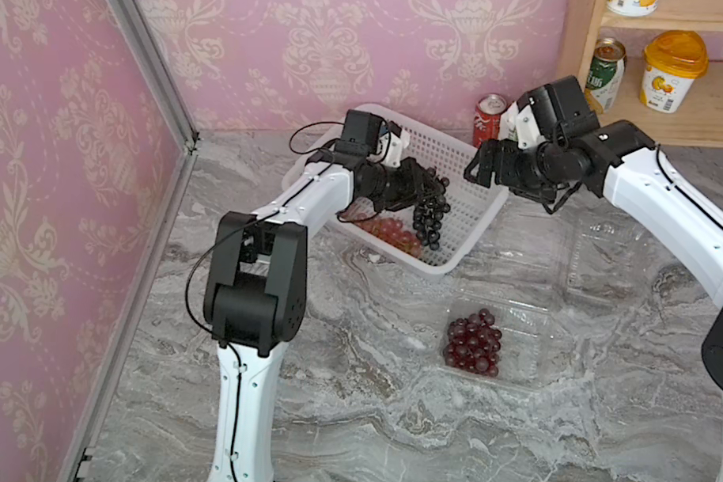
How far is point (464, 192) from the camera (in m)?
1.111
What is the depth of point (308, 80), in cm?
116.6
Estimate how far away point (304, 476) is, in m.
0.819
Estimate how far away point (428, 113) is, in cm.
122.6
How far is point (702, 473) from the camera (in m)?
0.816
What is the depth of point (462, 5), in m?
1.029
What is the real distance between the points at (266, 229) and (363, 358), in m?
0.370
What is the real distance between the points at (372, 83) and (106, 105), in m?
0.467
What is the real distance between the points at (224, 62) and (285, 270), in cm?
66.5
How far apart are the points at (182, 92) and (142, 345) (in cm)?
51.1
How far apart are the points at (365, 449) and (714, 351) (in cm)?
51.5
